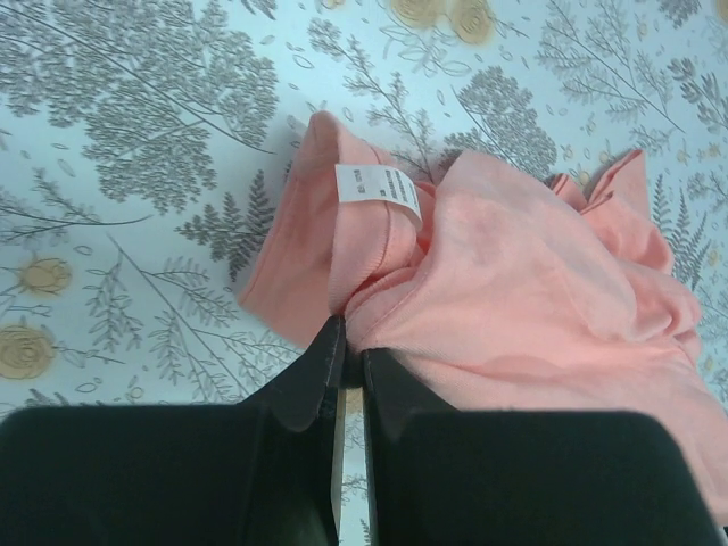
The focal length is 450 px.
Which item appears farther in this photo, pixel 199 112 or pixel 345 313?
pixel 199 112

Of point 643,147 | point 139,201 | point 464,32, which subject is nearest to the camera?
point 139,201

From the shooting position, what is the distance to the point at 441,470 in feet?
0.126

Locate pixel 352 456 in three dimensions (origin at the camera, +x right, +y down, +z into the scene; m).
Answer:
(-0.002, 0.118, 0.292)

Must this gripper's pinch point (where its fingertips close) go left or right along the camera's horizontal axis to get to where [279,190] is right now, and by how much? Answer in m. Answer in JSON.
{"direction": "left", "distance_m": 0.040}

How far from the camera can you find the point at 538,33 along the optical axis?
0.953 ft

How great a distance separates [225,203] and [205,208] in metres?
0.011

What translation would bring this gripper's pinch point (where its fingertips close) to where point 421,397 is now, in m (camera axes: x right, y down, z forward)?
(0.014, 0.005, -0.065)

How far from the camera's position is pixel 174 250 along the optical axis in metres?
0.230

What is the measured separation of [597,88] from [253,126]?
0.250 metres

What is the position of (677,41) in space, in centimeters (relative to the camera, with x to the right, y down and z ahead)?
(24.8, -18.1, 33.9)

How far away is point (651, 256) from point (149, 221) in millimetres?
347

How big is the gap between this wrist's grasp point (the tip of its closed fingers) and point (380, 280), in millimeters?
20

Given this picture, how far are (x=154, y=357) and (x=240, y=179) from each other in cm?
10.5

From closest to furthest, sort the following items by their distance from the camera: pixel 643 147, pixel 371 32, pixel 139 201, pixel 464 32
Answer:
pixel 139 201 < pixel 371 32 < pixel 464 32 < pixel 643 147

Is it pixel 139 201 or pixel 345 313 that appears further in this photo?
pixel 139 201

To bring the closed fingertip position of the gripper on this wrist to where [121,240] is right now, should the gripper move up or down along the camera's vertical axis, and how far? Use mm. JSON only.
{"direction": "up", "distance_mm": 36}

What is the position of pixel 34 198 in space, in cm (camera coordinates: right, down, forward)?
(-14.8, -3.6, 20.3)

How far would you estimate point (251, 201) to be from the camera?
24.0 cm

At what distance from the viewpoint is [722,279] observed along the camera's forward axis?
0.413 meters

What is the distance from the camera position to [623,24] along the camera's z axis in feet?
1.039

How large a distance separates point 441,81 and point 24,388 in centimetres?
28.1

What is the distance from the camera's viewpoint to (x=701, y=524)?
0.095 feet

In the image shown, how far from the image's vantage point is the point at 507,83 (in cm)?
28.8

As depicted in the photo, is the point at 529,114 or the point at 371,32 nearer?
the point at 371,32

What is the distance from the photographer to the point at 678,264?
38.4 cm

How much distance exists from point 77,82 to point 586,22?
0.316 metres
